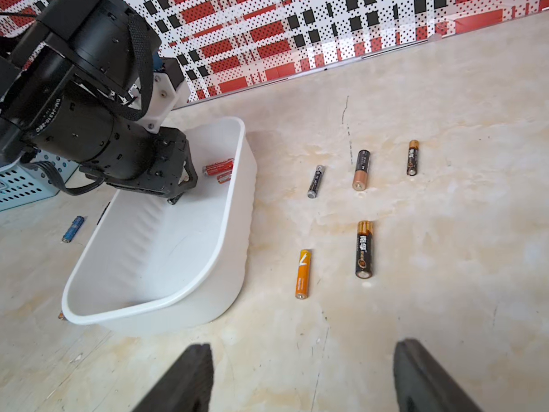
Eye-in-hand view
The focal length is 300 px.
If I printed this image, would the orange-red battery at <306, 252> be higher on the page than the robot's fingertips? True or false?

True.

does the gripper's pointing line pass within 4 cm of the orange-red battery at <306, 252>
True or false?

false

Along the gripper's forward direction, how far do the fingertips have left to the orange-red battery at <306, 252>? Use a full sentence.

Along where the gripper points, the separation between its tips and the orange-red battery at <306, 252> is 17.2 cm.

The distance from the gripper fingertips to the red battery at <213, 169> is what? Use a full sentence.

Measured at the fingertips, my distance to the red battery at <213, 169> is 36.2 cm.

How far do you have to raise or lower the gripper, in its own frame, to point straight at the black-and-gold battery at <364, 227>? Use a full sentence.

The TCP, moving up or down in gripper coordinates to center on the black-and-gold battery at <364, 227>, needs to go 6.5 cm down.

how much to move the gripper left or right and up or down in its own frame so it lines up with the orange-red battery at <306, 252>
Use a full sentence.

Aligning the claw with the orange-red battery at <306, 252> in the tool frame takes 0.6 cm right and 8.8 cm down.

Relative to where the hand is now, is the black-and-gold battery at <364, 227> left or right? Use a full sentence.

To bring the tool in line with the black-and-gold battery at <364, 227>, nudge it right.

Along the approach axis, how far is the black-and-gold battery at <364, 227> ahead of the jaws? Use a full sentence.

The forward distance from the fingertips along the tool axis to the black-and-gold battery at <364, 227> is 17.7 cm.

